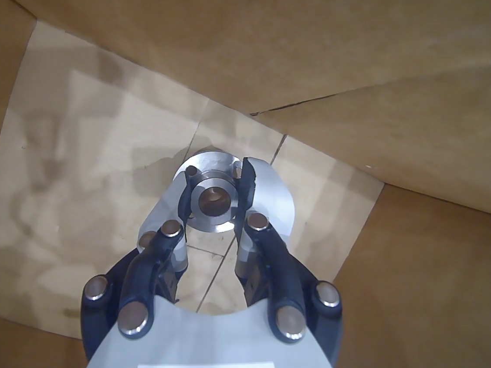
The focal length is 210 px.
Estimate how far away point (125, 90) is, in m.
0.13
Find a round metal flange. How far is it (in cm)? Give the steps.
Position in the image: (211, 200)
Edge pixels: (202, 231), (210, 150)
Span in the image = √((210 − 202)² + (231 − 150)²) = 81 px
Physical span ≈ 5.0 cm
Distance from the camera = focal length × physical span / span in the image = 210 × 5.0 / 81 = 13.0 cm
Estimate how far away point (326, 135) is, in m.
0.11
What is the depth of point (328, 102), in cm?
7.2
